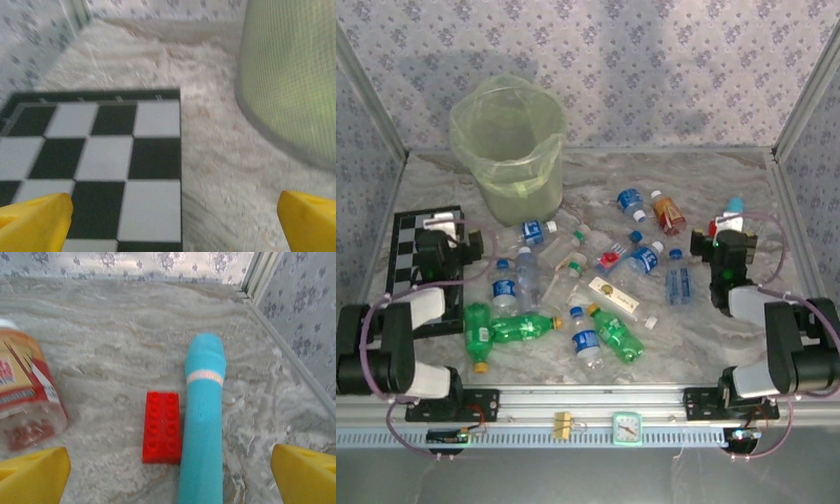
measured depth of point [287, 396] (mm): 245
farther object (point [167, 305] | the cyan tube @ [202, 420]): point [167, 305]
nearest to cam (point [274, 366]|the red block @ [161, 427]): red block @ [161, 427]
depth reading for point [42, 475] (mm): 76
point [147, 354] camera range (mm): 262
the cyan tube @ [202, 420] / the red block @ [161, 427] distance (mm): 35
